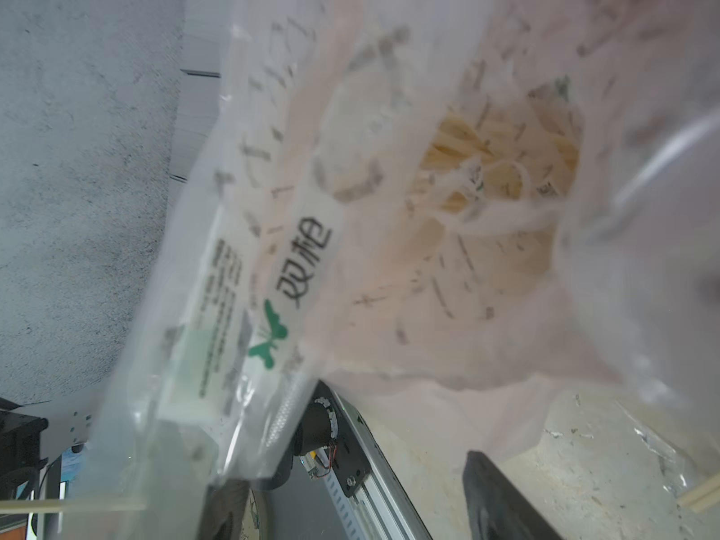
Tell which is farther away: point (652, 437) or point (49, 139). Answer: Point (49, 139).
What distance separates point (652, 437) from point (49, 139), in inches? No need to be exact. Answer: 25 inches.
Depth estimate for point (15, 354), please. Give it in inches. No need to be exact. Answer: 18 inches.
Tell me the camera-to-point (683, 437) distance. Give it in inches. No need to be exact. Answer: 8 inches.
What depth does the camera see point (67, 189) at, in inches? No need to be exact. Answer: 15 inches.
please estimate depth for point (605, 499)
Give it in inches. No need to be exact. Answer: 9 inches.
